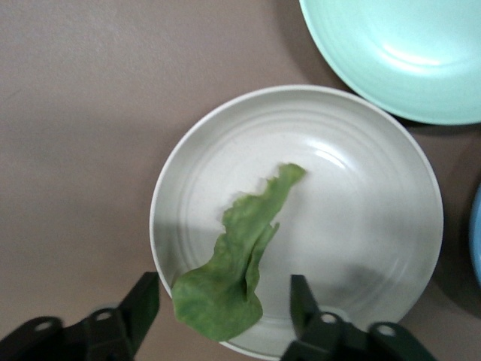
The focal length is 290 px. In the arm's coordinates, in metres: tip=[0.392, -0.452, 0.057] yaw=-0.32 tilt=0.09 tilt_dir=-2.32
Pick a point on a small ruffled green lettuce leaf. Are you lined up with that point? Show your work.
Small ruffled green lettuce leaf: pixel (214, 298)
Spot straight below the gripper: (229, 267)
Error right in the image: about -0.010 m
Error up in the image: about -0.019 m
Image right, in the arm's axes = (cos(yaw), sin(yaw)) = (cos(-0.32), sin(-0.32)) = (0.949, -0.315)
Image up, in the arm's axes = (-sin(yaw), cos(yaw)) = (0.315, 0.949)
Move = error right * image right + error up * image up = -0.010 * (0.949, -0.315) + (-0.019) * (0.315, 0.949) = (-0.015, -0.015) m
New position = tip + move = (0.392, -0.452) + (-0.015, -0.015) = (0.377, -0.467) m
Length of the move = sqrt((-0.015)^2 + (-0.015)^2) = 0.021 m
Lined up (within 0.02 m)? 0.021 >= 0.02, so no
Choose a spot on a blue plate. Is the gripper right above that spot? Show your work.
Blue plate: pixel (406, 54)
Spot straight below the gripper: (229, 267)
Error right in the image: about 0.117 m
Error up in the image: about 0.138 m
Image right, in the arm's axes = (cos(yaw), sin(yaw)) = (cos(-0.32), sin(-0.32)) = (0.949, -0.315)
Image up, in the arm's axes = (-sin(yaw), cos(yaw)) = (0.315, 0.949)
Move = error right * image right + error up * image up = 0.117 * (0.949, -0.315) + 0.138 * (0.315, 0.949) = (0.155, 0.094) m
New position = tip + move = (0.392, -0.452) + (0.155, 0.094) = (0.547, -0.358) m
Length of the move = sqrt(0.155^2 + 0.094^2) = 0.181 m
Lined up (within 0.02 m)? 0.181 >= 0.02, so no
